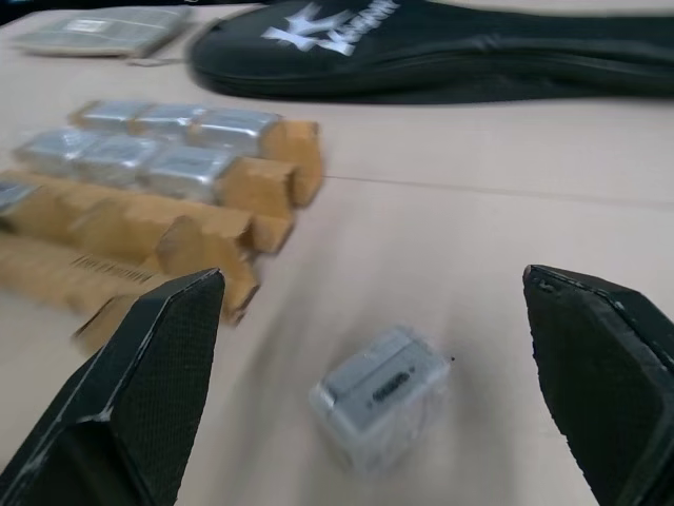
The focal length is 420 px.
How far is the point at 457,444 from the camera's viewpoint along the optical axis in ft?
0.494

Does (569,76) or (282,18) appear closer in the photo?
(569,76)

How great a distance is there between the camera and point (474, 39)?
11.94 inches

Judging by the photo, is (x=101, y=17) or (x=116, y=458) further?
(x=101, y=17)

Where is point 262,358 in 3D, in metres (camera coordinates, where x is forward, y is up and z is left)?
(0.186, -0.048, 0.031)

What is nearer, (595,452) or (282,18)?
(595,452)

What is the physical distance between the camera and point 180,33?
524 mm

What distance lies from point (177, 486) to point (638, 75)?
0.350 metres

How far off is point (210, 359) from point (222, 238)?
0.363ft

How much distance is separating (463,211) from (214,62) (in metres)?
0.276

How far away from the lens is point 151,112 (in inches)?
10.61

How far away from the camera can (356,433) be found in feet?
0.398

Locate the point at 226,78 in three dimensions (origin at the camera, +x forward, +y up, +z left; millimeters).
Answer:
(358, 150, 90)

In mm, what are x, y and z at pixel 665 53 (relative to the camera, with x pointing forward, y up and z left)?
(278, 134, -226)

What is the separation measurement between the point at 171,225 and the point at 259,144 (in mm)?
71

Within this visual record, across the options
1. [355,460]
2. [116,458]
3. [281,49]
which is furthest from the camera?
[281,49]

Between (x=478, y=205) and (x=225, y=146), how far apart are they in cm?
15.2

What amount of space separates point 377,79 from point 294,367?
0.239 meters

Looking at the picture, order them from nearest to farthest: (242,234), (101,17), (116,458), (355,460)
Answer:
(116,458), (355,460), (242,234), (101,17)

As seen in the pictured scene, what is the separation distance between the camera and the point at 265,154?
0.783 feet

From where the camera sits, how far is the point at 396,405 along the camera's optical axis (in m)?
0.125

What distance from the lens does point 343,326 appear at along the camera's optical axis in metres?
0.193

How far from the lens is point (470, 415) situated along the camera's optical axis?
157 millimetres
